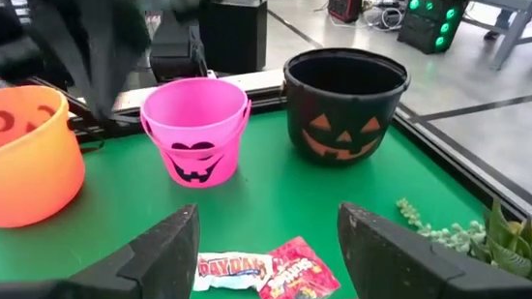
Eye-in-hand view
Next target the mid-table candy near (296,280): what gripper-frame move gets the fingertips there? Reply in plain English.
Answer:
5.5 cm to the right, 18.2 cm down and 18.4 cm forward, relative to the hand.
